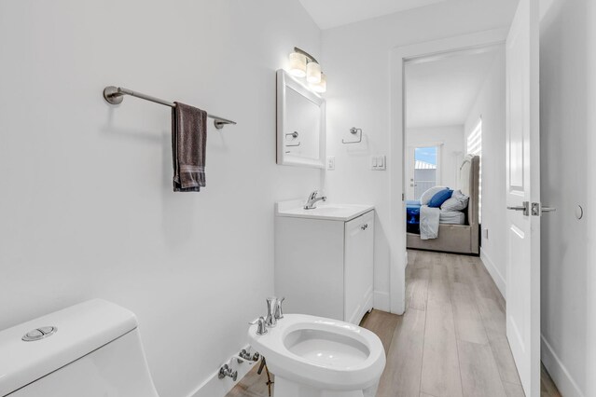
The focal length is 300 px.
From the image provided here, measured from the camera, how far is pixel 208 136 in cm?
137

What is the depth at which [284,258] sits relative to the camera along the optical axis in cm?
189

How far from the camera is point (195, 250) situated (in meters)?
1.30

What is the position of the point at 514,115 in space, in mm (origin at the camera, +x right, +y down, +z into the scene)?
(1172, -452, 1626)

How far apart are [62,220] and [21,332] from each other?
11.9 inches

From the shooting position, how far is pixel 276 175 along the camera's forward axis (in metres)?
1.93

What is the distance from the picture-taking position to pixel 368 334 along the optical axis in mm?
1232

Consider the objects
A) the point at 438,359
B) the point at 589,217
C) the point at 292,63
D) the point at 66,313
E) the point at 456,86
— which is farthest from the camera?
the point at 456,86

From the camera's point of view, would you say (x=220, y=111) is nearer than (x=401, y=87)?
Yes

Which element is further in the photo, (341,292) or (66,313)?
(341,292)

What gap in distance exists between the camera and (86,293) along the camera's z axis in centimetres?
91

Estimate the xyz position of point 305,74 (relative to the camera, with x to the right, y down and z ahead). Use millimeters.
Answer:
(53, -891, 2146)

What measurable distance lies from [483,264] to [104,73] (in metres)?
4.09

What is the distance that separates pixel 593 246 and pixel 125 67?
1.84 metres

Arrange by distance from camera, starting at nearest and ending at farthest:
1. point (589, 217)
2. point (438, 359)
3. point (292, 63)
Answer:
point (589, 217) < point (438, 359) < point (292, 63)

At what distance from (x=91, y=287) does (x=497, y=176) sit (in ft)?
10.9

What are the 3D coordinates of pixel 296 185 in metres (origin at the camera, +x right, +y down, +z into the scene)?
(-0.01, -0.09, 2.19)

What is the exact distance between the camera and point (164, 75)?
45.6 inches

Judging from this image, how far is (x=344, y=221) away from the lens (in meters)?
1.71

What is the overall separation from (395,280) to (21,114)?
7.60 feet

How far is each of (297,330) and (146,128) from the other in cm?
102

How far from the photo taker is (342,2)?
7.34ft

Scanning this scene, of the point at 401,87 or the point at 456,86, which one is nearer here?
the point at 401,87
